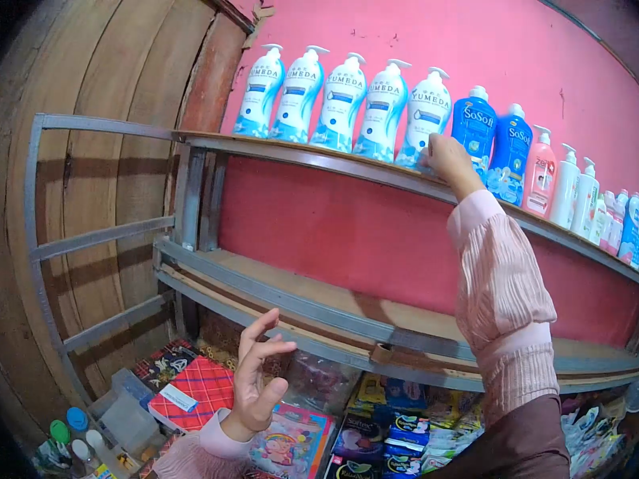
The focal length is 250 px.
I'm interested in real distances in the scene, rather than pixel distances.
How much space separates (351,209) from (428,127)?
32.5cm

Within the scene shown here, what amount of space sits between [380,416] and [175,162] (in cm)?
102.3

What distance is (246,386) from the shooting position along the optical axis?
8.57 inches

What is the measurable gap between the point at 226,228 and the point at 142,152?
409 millimetres

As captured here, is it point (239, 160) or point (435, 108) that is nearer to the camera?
point (435, 108)

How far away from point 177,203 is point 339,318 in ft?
1.829

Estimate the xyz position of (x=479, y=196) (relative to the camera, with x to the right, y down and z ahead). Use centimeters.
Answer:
(20.1, -5.4, 25.7)

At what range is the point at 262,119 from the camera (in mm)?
487

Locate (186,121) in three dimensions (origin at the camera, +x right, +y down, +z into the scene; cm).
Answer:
(-43.8, -38.1, 64.7)

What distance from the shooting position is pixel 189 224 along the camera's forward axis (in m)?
0.701

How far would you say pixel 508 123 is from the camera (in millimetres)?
353

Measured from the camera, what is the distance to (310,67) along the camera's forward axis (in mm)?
435

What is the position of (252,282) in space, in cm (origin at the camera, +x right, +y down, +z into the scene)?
(-13.4, 8.5, 47.0)

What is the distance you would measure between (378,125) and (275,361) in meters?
0.699

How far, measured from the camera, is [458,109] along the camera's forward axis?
37.8 cm

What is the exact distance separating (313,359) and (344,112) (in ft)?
2.378

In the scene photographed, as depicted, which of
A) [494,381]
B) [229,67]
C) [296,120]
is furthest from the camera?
[229,67]

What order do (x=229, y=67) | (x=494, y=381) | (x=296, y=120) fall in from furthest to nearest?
1. (x=229, y=67)
2. (x=296, y=120)
3. (x=494, y=381)

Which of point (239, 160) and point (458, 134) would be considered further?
point (239, 160)

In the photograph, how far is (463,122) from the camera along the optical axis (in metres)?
0.380

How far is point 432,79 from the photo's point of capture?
1.270 ft

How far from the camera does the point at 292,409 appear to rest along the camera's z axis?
2.115ft
